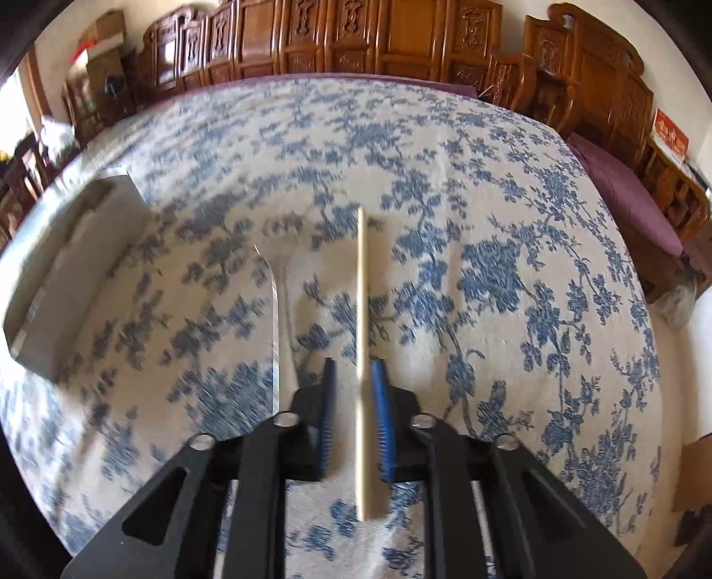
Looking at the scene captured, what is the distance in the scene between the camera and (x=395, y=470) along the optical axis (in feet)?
0.21

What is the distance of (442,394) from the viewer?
5.12 inches

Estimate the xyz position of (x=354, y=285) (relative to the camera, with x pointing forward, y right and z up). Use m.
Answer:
(0.165, 0.000, 0.009)

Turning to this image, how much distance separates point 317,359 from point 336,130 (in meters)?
0.27

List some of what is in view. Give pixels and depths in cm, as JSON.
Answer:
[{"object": "floral-clothed bench", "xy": [511, 231], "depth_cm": 19.2}]

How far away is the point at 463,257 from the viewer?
0.18 m

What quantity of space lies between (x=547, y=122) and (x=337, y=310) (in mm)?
793

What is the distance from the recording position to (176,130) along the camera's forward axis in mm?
341

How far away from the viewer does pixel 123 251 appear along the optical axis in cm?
18.7

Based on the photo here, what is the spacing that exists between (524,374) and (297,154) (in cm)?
27.4

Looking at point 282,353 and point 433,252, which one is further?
point 433,252

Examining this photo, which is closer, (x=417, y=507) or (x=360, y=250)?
(x=417, y=507)

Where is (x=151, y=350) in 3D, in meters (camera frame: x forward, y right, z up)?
(0.141, -0.132, -0.032)

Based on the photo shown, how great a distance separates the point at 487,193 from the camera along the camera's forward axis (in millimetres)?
217

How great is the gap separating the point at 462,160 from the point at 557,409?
24.7 centimetres

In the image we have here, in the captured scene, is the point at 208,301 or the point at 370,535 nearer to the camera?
the point at 370,535

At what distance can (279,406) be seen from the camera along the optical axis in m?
0.13

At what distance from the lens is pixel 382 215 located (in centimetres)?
19.7
